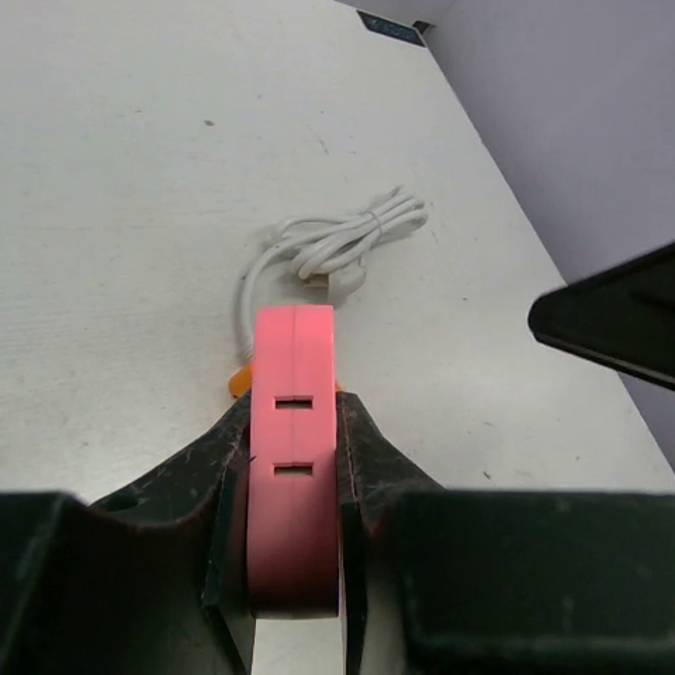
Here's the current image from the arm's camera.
depth to the pink plug adapter @ column 293, row 450 (mm) ... 102
width of the pink plug adapter @ column 293, row 450 (mm) ... 15
the pink plug adapter @ column 293, row 450 tip-to-tip length (mm) ... 59
